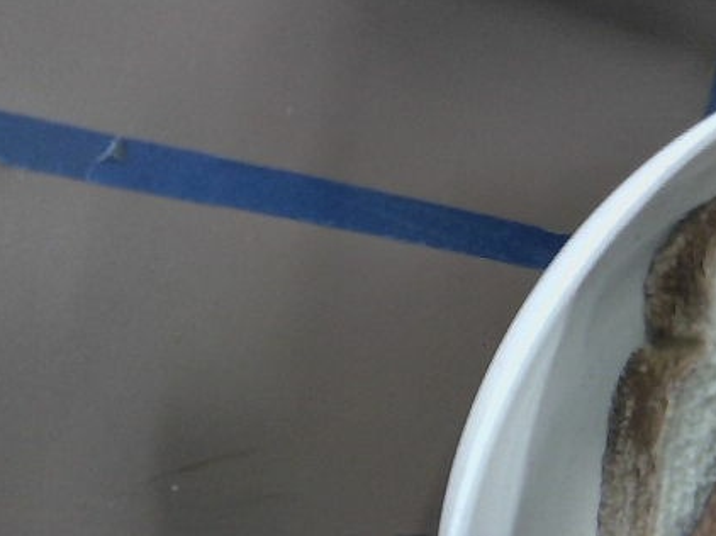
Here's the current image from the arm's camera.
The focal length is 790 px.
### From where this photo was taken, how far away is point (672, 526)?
14.9 centimetres

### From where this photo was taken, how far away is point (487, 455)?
14.0 centimetres

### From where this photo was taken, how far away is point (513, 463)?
15.0 centimetres

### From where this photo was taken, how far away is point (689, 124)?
20.0 centimetres

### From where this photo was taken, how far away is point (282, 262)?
17.4 centimetres

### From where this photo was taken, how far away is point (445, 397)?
19.0 centimetres

